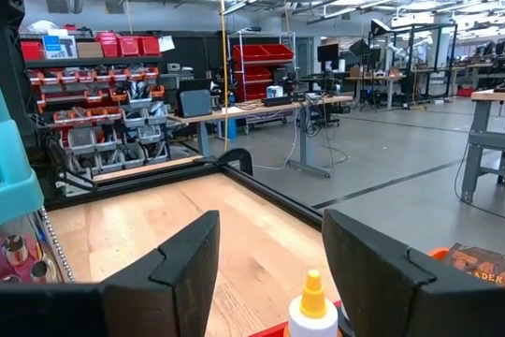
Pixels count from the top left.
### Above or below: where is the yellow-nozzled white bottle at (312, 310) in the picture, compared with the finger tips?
below

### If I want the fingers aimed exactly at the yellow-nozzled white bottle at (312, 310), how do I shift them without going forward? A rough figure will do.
3 centimeters right, 7 centimeters down

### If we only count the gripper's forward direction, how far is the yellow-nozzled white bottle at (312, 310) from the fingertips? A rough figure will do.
3 centimeters

